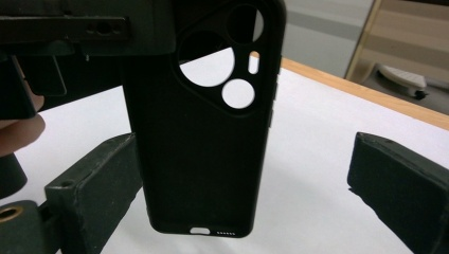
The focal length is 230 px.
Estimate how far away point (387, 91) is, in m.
1.661
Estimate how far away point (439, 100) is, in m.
1.571
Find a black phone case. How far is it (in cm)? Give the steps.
Position in the image: (201, 137)
Edge pixels: (128, 111), (270, 119)
Apparent size = sqrt((270 - 128)^2 + (119 - 111)^2) = 142 px
Physical size ≈ 8.1 cm
Depth = focal length * physical size / apparent size = 230 * 8.1 / 142 = 13.1 cm
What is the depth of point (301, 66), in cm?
55.5
